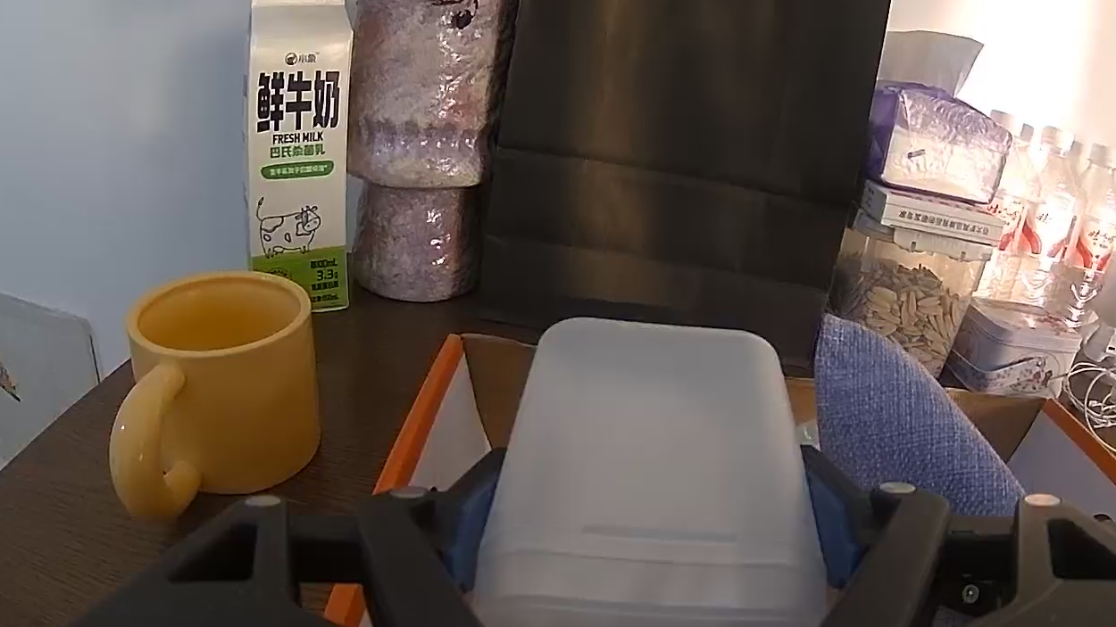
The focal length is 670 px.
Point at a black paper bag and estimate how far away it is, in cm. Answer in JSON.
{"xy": [687, 121], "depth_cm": 45.1}
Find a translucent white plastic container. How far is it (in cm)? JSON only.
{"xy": [651, 416], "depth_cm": 13.4}
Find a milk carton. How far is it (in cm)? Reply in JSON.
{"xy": [298, 148], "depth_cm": 39.2}
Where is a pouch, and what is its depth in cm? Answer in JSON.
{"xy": [892, 424], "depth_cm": 18.7}
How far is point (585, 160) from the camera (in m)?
0.458
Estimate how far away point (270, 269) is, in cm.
40.8
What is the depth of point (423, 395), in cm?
24.5
